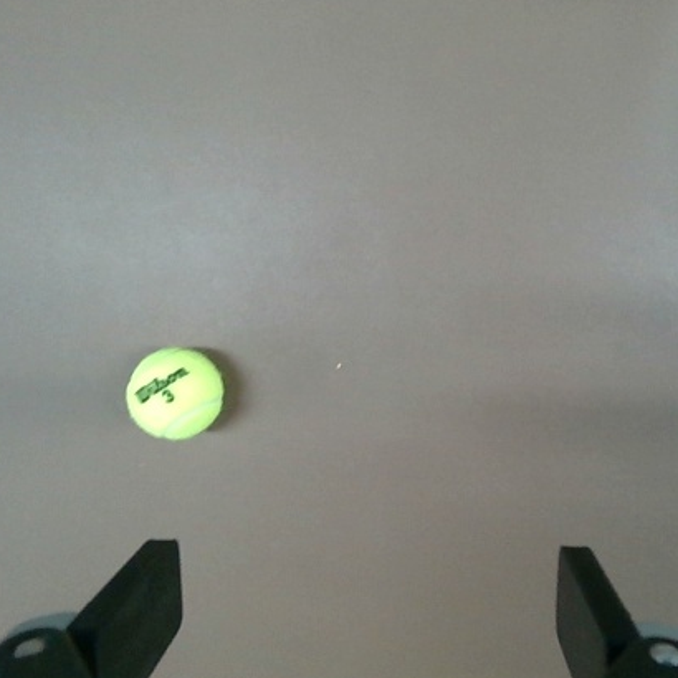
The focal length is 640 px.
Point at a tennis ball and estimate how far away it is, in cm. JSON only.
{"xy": [176, 389], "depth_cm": 45.8}
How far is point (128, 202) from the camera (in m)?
0.503
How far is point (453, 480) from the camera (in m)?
0.523
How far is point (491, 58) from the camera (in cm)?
48.9
